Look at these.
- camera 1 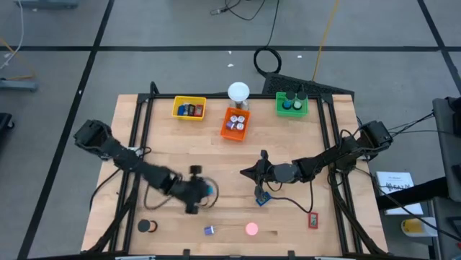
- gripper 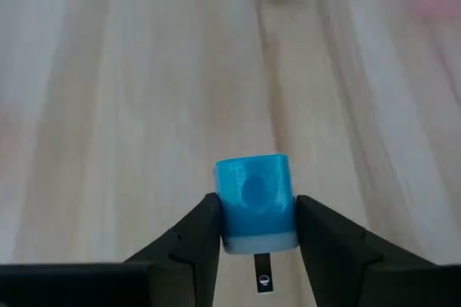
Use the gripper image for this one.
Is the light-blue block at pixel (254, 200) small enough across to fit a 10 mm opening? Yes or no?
no
